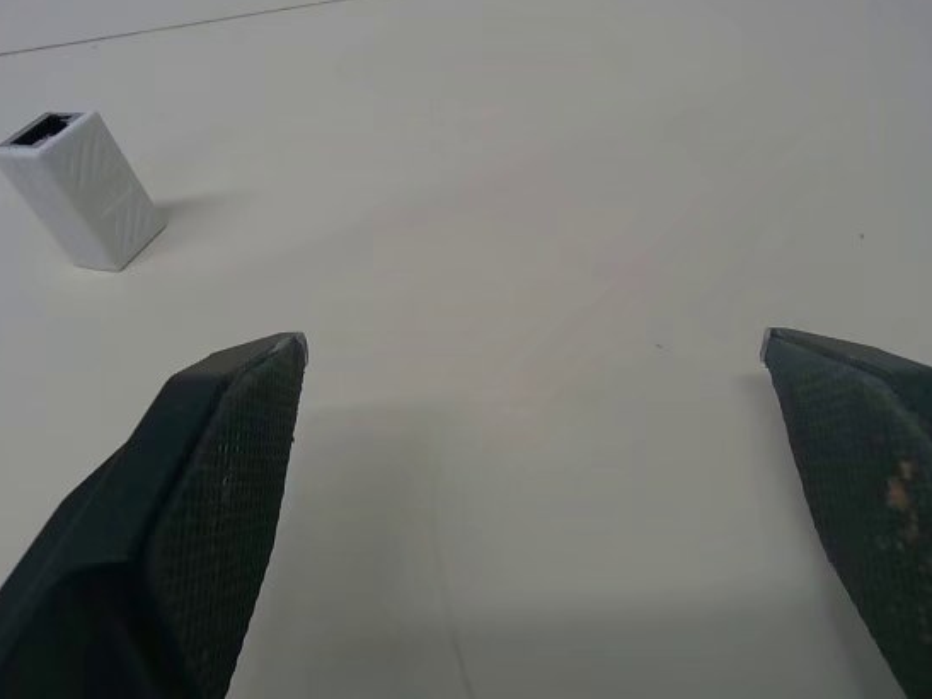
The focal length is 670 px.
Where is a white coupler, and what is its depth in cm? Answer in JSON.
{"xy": [80, 188], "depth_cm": 15.5}
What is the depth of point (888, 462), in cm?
7.0
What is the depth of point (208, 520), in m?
0.066
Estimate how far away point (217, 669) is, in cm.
6.7
